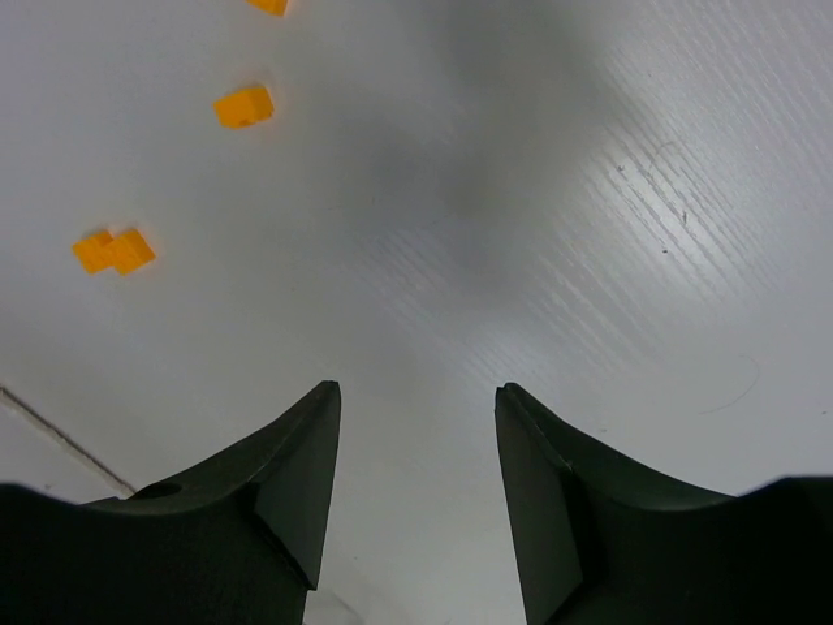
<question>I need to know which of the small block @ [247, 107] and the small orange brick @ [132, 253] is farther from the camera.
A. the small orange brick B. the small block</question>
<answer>A.</answer>
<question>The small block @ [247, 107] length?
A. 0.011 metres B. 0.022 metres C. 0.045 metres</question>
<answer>B.</answer>
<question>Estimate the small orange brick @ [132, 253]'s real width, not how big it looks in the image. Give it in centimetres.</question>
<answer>1.9 centimetres</answer>
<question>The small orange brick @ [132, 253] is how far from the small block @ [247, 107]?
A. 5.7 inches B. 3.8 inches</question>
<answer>B.</answer>
